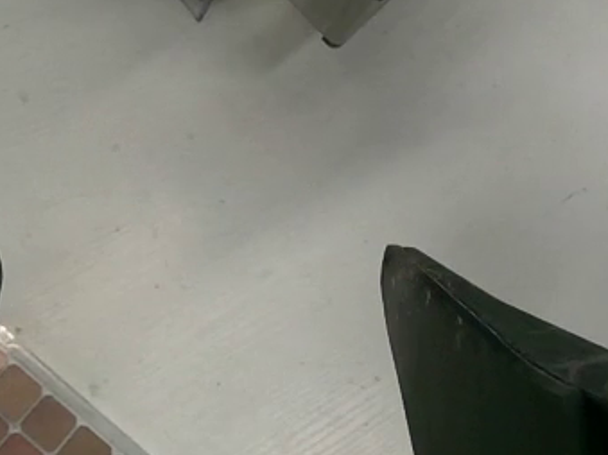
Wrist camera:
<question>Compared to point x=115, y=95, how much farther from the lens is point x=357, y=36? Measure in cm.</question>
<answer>6.3 centimetres</answer>
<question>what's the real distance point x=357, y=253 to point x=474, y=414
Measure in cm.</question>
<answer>28.7 centimetres</answer>
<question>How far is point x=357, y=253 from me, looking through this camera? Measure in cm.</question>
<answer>39.0 centimetres</answer>
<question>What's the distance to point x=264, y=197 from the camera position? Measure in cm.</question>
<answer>37.8 centimetres</answer>
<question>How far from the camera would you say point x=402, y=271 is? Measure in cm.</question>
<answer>14.0 centimetres</answer>
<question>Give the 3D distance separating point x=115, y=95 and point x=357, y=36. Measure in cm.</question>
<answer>15.2 centimetres</answer>
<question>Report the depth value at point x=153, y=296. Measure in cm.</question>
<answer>34.5 centimetres</answer>
